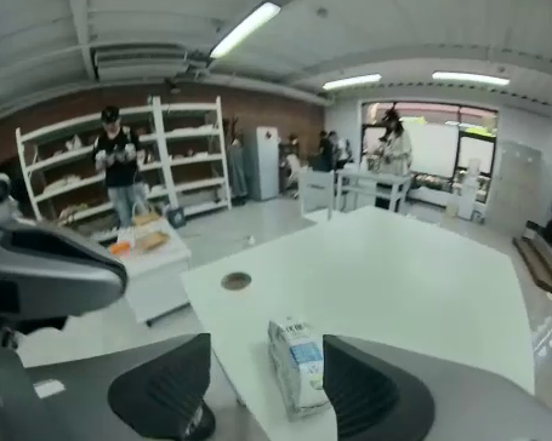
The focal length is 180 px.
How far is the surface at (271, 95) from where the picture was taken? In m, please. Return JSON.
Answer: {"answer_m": 3.91}
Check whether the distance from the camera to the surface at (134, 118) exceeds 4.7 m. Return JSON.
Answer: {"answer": false}
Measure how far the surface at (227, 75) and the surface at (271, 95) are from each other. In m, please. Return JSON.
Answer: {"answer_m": 1.29}
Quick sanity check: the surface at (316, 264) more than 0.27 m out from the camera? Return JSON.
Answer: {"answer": true}
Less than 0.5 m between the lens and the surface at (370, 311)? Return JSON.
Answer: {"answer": true}
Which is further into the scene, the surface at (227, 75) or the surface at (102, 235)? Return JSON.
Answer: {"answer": "surface at (227, 75)"}
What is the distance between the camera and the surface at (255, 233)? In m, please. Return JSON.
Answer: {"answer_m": 2.34}
